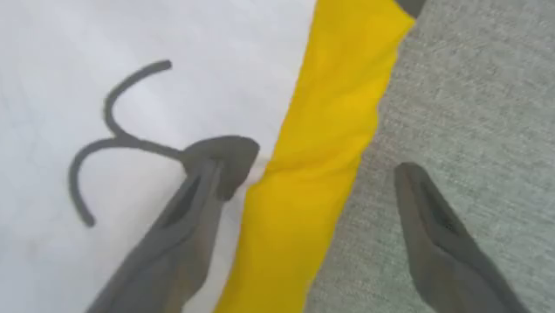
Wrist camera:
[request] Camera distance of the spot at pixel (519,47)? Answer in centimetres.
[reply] 10 cm
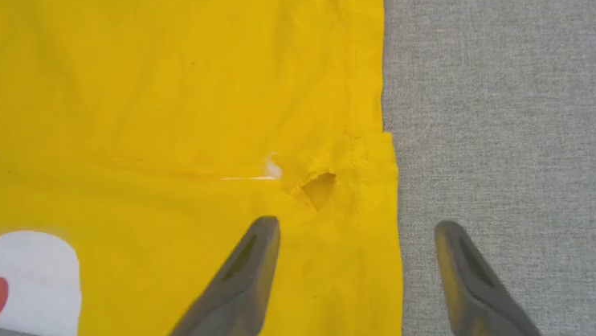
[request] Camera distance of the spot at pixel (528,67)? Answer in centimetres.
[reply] 17 cm
